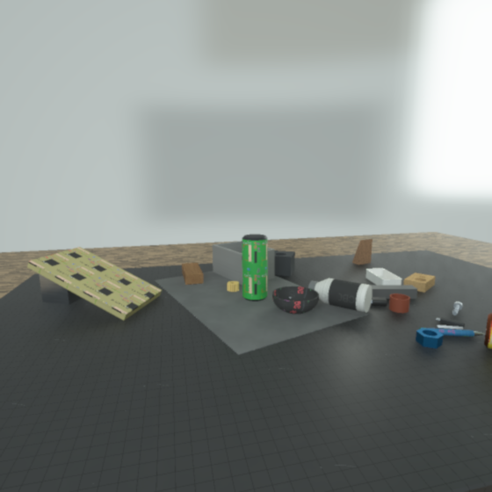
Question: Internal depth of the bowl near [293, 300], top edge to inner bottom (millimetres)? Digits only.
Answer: 26

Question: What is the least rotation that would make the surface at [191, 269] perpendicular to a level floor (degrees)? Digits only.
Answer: 90

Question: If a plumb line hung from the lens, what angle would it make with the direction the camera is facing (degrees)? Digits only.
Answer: 79

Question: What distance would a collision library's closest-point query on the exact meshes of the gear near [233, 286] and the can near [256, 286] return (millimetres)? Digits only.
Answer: 29

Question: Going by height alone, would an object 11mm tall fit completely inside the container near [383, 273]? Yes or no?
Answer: yes

